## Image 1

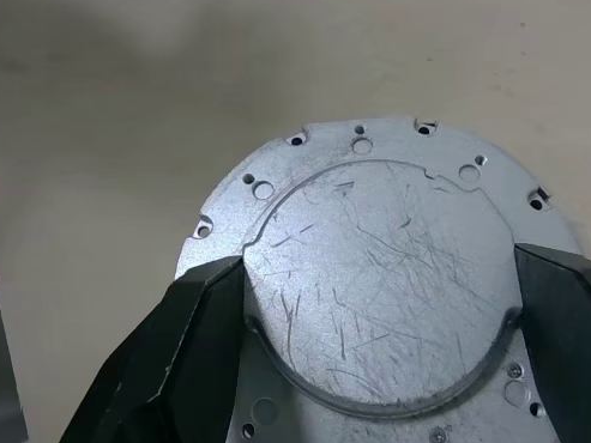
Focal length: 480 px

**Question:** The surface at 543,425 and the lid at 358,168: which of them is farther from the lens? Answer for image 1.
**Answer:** The lid at 358,168.

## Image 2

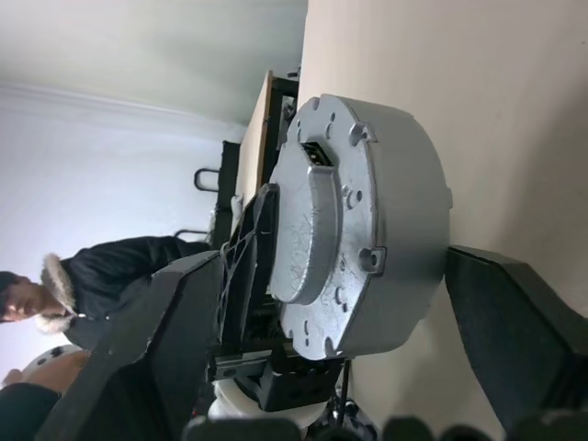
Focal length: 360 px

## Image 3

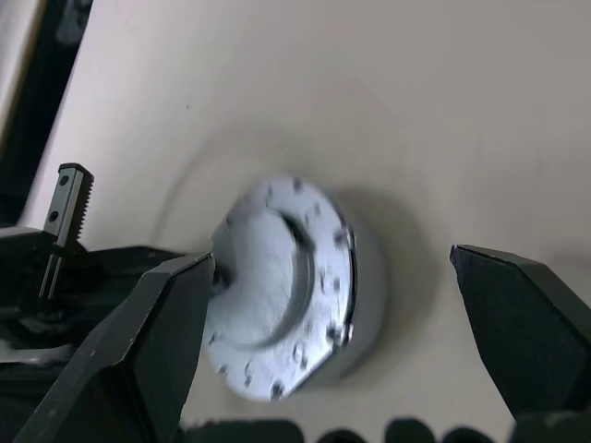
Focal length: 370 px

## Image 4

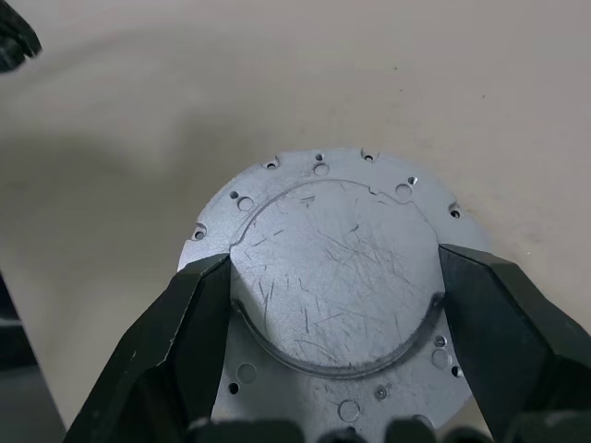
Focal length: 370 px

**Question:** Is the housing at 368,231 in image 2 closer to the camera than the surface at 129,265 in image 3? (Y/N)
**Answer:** Y.

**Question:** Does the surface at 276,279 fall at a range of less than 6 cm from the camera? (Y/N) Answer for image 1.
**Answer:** N.

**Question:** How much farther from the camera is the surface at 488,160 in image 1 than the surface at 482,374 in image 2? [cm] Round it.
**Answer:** 2 cm.

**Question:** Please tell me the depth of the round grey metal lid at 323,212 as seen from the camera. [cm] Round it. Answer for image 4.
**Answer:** 10 cm.

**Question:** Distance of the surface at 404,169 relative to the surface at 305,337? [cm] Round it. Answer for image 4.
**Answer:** 6 cm.

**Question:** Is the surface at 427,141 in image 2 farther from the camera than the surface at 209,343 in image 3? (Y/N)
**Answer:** N.

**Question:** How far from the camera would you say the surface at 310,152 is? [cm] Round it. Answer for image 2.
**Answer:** 11 cm.

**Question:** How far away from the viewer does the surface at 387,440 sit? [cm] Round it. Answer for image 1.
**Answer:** 8 cm.

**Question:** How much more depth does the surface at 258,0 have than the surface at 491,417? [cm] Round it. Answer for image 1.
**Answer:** 9 cm.

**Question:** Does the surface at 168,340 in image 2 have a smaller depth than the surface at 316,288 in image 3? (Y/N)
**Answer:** Y.

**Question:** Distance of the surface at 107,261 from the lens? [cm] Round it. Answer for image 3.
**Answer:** 16 cm.

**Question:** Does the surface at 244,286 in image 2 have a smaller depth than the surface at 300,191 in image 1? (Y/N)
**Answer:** N.

